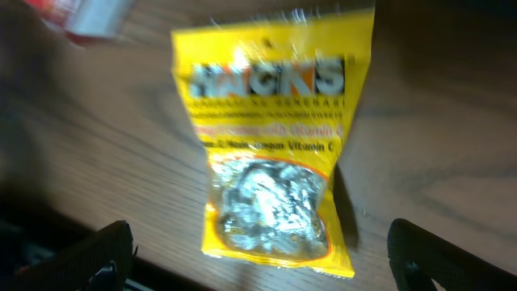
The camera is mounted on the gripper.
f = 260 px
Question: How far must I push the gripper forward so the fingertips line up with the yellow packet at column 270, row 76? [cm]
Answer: around 6.9 centimeters

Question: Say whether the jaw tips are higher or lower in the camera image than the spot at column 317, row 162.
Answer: lower

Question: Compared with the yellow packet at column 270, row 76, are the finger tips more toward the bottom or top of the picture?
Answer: bottom

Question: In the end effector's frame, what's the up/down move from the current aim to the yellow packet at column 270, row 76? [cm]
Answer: up by 4.6 centimeters

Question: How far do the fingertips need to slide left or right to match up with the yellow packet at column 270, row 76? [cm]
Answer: right by 0.7 centimeters

